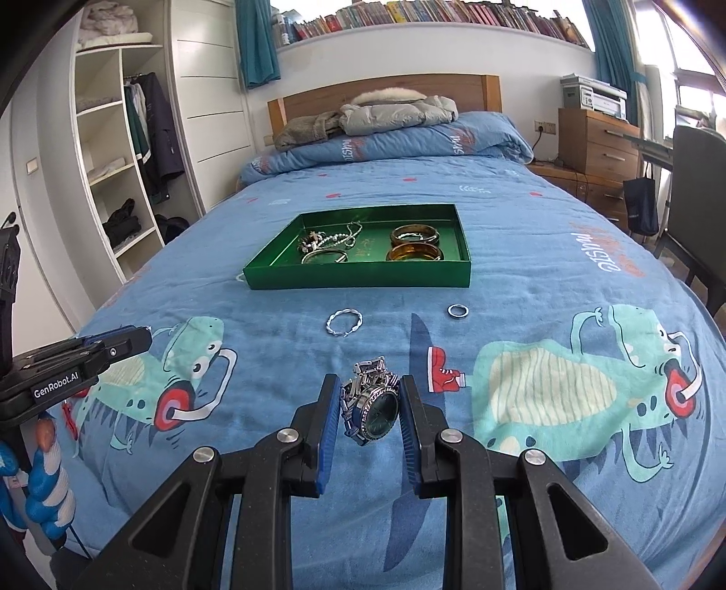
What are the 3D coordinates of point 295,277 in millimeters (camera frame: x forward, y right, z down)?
(351, -96, -41)

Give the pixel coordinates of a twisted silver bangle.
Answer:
[344,322]

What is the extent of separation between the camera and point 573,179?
118.9 cm

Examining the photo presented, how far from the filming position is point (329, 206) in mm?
644

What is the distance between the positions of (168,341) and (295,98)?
190.3 centimetres

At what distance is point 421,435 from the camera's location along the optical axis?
0.258ft

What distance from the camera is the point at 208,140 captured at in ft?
4.194

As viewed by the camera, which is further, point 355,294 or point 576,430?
point 355,294

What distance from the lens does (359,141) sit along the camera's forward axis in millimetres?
1212

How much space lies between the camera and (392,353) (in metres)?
0.251

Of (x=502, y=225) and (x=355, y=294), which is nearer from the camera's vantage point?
(x=355, y=294)

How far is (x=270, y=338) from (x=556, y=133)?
2.170 m

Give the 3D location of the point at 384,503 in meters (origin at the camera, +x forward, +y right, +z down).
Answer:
(0.153, 0.010, 0.128)

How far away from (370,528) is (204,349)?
273mm

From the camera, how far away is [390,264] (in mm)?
314

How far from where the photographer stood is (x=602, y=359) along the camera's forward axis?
0.654 ft

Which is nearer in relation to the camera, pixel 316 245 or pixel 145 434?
pixel 145 434

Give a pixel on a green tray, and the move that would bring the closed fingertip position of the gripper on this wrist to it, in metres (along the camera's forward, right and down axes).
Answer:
(359, 277), offset (0.203, -0.014, -0.075)

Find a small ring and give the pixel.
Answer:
[457, 311]

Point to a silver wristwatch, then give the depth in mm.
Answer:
(375, 406), 107 mm

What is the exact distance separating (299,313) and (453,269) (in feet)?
0.604
